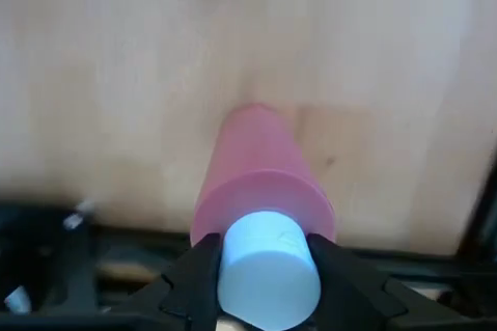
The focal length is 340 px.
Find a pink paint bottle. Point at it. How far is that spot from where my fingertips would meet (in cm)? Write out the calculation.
Where the fingertips would meet: at (261, 248), depth: about 11.0 cm
Pink paint bottle: at (263, 201), depth: about 10.4 cm
Forward = object depth - fingertip depth = 10.4 - 11.0 = -0.6 cm
Right of the fingertips: about 0.0 cm
Down from the fingertips: about -1.5 cm
Distance = sqrt(forward^2 + right^2 + down^2) = sqrt((-0.6)^2 + 0.0^2 + (-1.5)^2) = 1.6 cm
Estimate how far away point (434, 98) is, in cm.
21.7
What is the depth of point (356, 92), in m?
0.22
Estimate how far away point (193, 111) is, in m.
0.23
